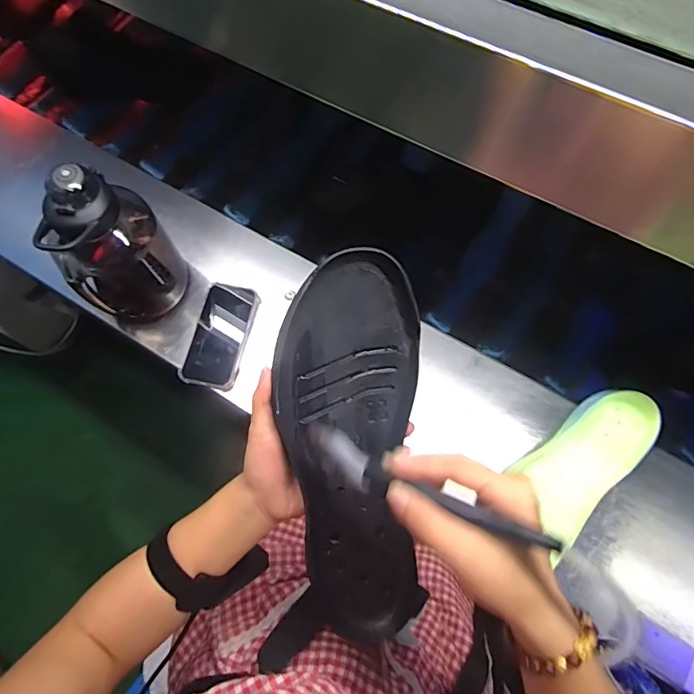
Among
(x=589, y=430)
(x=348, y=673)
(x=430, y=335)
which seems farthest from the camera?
(x=430, y=335)

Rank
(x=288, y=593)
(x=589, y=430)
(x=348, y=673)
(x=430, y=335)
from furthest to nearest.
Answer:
(x=430, y=335)
(x=589, y=430)
(x=288, y=593)
(x=348, y=673)

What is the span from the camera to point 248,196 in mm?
830

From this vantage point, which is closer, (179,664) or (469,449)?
(179,664)

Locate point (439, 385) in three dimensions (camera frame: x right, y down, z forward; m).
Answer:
(0.123, 0.051, 0.627)

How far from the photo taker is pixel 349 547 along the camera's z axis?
38.5cm

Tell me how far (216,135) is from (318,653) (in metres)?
0.949

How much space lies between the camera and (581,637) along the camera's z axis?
268mm

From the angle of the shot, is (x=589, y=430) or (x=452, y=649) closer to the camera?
(x=452, y=649)

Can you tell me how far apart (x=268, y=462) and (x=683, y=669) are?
0.523 metres

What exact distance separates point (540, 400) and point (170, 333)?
0.530 m

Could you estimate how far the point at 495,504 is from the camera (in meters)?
0.261

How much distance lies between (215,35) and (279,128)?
25.2 centimetres

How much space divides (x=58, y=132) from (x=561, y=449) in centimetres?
99.7

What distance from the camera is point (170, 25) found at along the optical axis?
0.562m

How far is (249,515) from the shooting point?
1.248 feet

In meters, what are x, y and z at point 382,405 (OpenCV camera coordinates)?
(0.028, 0.047, 0.380)

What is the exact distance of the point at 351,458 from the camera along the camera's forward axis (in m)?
0.314

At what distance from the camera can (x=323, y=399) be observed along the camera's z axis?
1.232 feet

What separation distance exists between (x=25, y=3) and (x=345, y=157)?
757mm

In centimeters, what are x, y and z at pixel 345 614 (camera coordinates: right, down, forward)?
(-0.2, 21.9, 38.7)

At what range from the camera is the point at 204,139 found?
987mm

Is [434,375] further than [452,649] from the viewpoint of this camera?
Yes
